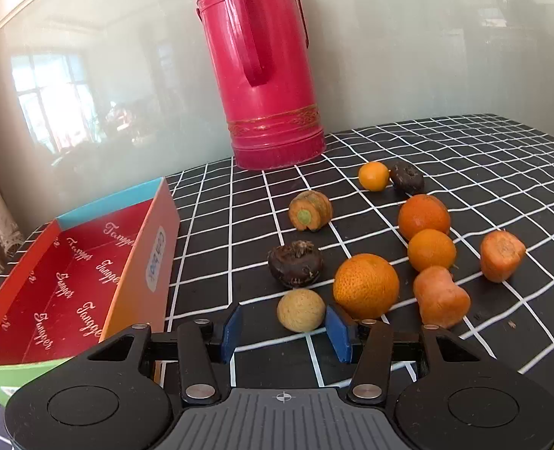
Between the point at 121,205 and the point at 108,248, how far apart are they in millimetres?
54

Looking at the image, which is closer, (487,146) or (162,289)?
(162,289)

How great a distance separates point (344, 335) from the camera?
0.100 meters

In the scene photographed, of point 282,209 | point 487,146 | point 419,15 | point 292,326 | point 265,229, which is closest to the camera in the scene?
point 292,326

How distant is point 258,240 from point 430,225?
0.472ft

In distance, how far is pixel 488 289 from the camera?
14.4 cm

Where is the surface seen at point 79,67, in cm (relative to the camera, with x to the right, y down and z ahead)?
(-38.4, -31.5, 38.8)

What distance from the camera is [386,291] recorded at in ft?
0.467

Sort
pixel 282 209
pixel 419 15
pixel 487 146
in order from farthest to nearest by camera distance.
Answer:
pixel 419 15, pixel 487 146, pixel 282 209

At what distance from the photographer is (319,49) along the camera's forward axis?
451 mm

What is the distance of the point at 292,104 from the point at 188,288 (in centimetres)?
27.8

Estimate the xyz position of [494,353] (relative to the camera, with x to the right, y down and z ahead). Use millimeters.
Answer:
(117, 67, 107)

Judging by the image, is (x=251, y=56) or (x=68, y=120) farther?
(x=68, y=120)

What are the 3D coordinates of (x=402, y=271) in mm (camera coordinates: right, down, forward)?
(87, 31, 180)

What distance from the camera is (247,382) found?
5.29 inches

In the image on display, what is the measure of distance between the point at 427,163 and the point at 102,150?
0.567 meters

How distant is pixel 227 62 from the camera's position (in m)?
0.330

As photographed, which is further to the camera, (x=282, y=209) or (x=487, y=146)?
(x=487, y=146)

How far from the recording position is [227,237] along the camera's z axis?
0.267 m

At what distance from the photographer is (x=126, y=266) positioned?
15.0 centimetres

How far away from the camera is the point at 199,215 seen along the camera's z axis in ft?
1.058

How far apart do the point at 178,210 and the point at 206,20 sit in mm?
272

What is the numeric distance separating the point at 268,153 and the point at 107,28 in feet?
1.361
